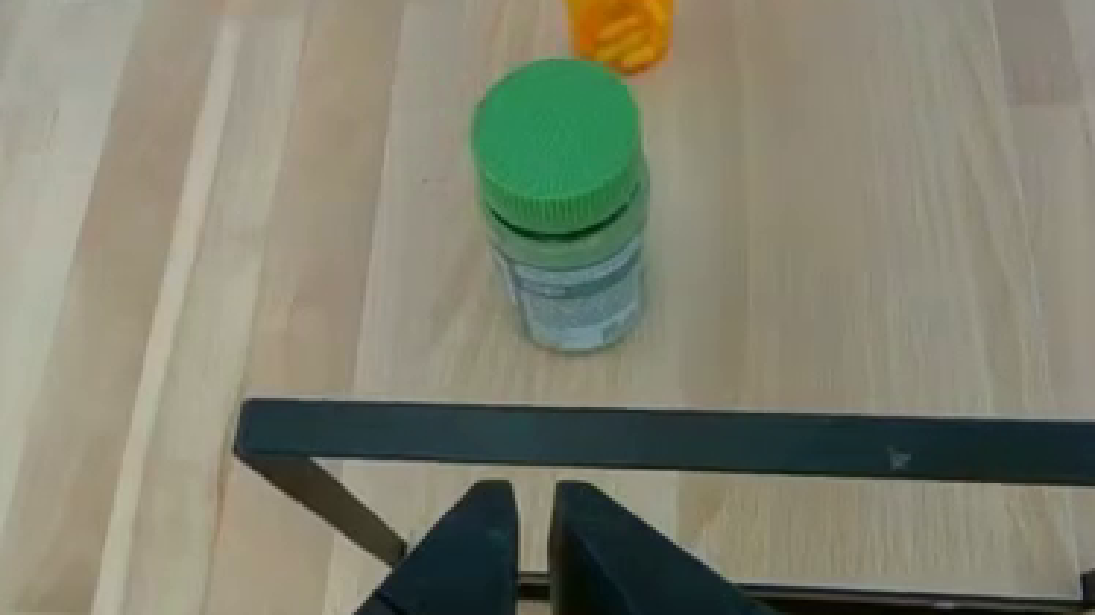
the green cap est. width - 1.7 in
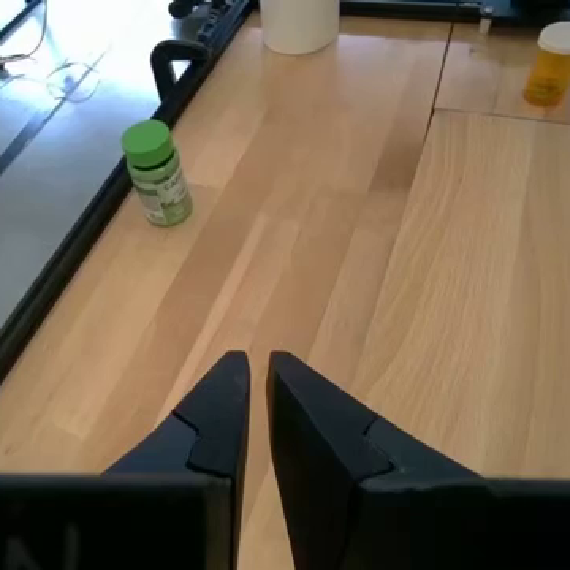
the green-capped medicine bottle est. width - 1.8 in
